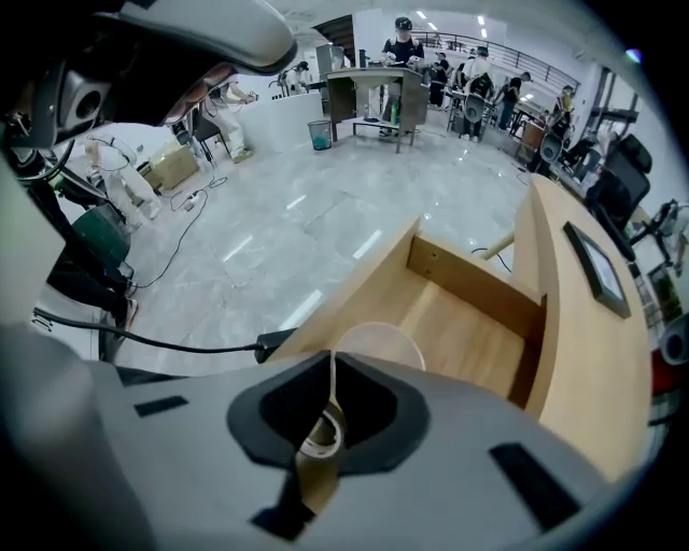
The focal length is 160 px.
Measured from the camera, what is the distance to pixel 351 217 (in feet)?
2.62

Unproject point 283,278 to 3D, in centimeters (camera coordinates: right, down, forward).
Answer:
(-21.0, 2.4, 64.1)

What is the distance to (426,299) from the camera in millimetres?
197

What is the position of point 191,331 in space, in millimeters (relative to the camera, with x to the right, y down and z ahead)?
(-616, 256, 533)

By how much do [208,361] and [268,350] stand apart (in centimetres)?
53.0

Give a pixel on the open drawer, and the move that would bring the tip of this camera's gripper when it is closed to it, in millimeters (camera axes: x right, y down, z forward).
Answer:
[474,291], offset (174, -30, 52)

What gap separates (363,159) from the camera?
46.93 inches

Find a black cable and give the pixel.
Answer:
(164, 344)

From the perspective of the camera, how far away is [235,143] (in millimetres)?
1470

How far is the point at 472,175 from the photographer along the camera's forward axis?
100.7cm

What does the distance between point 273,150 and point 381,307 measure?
205.9 centimetres

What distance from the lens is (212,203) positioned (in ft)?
3.53

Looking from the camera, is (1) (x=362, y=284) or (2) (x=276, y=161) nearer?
(1) (x=362, y=284)

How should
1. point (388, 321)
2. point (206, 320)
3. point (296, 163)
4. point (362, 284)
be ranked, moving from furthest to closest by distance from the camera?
point (296, 163)
point (206, 320)
point (388, 321)
point (362, 284)

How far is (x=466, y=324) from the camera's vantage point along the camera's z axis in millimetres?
165

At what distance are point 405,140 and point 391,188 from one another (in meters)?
1.23

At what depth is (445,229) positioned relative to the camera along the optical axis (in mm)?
704

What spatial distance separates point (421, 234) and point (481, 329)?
145 mm

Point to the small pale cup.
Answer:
[371,342]

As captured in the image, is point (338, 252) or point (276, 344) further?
point (338, 252)
